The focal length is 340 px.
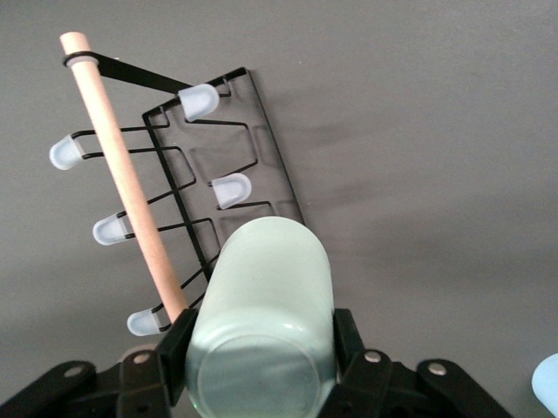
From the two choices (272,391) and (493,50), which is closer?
(272,391)

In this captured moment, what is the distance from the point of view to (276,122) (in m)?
0.361

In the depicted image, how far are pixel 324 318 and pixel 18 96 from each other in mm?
463

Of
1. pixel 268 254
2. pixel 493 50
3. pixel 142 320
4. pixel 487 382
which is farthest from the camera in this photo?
pixel 487 382

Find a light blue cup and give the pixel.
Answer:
(546, 388)

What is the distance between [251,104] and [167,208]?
156mm

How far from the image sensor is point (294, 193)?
1.222 feet

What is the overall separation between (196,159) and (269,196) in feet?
0.305

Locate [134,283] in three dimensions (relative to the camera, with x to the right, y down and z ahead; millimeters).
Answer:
(-185, 93, 425)

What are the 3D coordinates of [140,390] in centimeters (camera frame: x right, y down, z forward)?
(-3.8, 4.9, 9.2)

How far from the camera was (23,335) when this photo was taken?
0.467 metres

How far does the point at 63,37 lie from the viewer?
0.199 meters

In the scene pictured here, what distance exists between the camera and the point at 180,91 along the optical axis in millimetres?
215

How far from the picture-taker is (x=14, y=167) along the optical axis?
41.9 centimetres

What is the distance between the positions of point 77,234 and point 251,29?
325 mm

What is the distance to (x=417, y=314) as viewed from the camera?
37.9 cm

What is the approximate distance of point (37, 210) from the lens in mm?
425

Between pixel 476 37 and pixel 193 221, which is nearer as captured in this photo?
pixel 476 37
